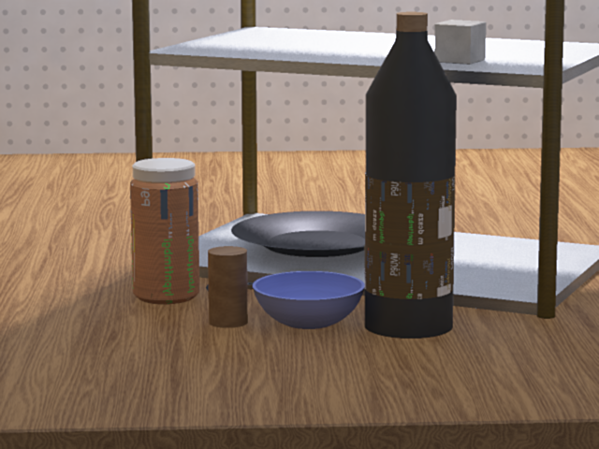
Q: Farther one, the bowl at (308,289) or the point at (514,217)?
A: The point at (514,217).
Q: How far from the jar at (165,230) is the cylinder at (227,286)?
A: Approximately 0.4 feet.
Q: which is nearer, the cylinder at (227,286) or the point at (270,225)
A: The cylinder at (227,286).
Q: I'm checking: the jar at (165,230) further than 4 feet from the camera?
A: Yes.
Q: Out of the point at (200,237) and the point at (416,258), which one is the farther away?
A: The point at (200,237).
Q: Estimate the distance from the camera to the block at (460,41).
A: Approximately 6.0 feet.
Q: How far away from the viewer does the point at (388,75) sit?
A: Approximately 5.5 feet.
